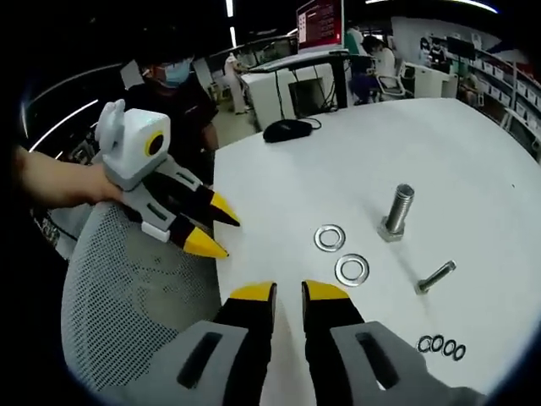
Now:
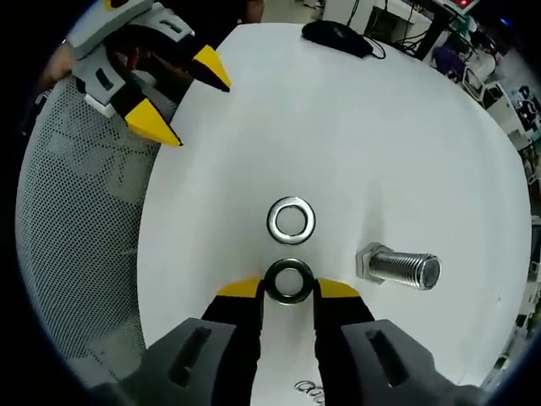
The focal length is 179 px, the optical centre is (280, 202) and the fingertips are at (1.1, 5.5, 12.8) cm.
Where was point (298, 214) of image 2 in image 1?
[332, 232]
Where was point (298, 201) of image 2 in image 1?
[328, 227]
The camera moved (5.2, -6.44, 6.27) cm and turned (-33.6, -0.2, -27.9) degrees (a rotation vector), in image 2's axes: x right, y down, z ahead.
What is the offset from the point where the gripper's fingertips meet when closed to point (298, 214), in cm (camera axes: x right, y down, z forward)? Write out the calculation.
In image 1: (332, 232)
Lens distortion: small
Without the rotation = (332, 232) rotated by (33.6, 0.2, 27.9) degrees = (340, 150)
Parallax in y = 150 - 214 = -64 px
Pixels from centre = 150 - 202 = -52 px
Depth = (focal length * move down - pixels from centre * move ahead) / parallax = (179 * (-6.44) - (-52) * 6.27) / (-64) = (-1152.76 - (-326.04)) / (-64) = -826.72 / (-64) = 12.9 cm
Right of the camera = (x - centre x) * depth / focal length = (298 - 280) * 12.9 / 179 = 1.3 cm
Down from the camera = (y - centre y) * depth / focal length = (214 - 202) * 12.9 / 179 = 0.9 cm
Offset = (right, down, depth) - fingertips = (1.3, 0.9, 12.9) - (1.1, 5.5, 12.8) = (0.2, -4.6, 0.1) cm
If I closed now, would that point be between the fingertips? no
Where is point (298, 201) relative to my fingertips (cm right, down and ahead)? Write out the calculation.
In image 1: (328, 227)
Lens distortion: small
Without the rotation = (328, 227) rotated by (33.6, 0.2, 27.9) degrees = (340, 143)
Parallax in y = 143 - 201 = -58 px
Pixels from centre = 143 - 202 = -59 px
Depth = (focal length * move down - pixels from centre * move ahead) / parallax = (179 * (-6.44) - (-59) * 6.27) / (-58) = (-1152.76 - (-369.93)) / (-58) = -782.83 / (-58) = 13.5 cm
Right of the camera = (x - centre x) * depth / focal length = (298 - 280) * 13.5 / 179 = 1.4 cm
Down from the camera = (y - centre y) * depth / focal length = (201 - 202) * 13.5 / 179 = -0.1 cm
Offset = (right, down, depth) - fingertips = (1.4, -0.1, 13.5) - (1.1, 5.5, 12.8) = (0.3, -5.6, 0.7) cm
If I closed now, would that point be between the fingertips? no
